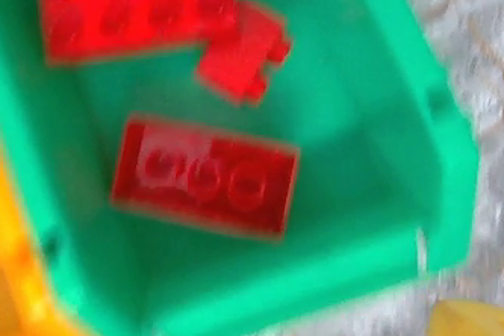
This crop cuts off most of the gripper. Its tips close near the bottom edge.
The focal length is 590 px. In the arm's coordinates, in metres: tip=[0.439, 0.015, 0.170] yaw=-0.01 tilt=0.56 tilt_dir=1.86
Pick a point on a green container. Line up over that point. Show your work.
Green container: at (285, 300)
Where the gripper would land: (236, 235)
Gap right in the image ≈ 0.017 m
Gap up in the image ≈ -0.019 m
Image right, in the arm's axes = (cos(yaw), sin(yaw)) = (cos(-0.01), sin(-0.01)) = (1.000, -0.010)
Image up, in the arm's axes = (-sin(yaw), cos(yaw)) = (0.010, 1.000)
Move = gap right * image right + gap up * image up = 0.017 * (1.000, -0.010) + (-0.019) * (0.010, 1.000) = (0.017, -0.019) m
Goal = tip + move = (0.439, 0.015) + (0.017, -0.019) = (0.456, -0.004) m
Length of the move = sqrt(0.017^2 + (-0.019)^2) = 0.025 m
Lined up before moving (within 0.02 m)? 0.025 >= 0.02, so no
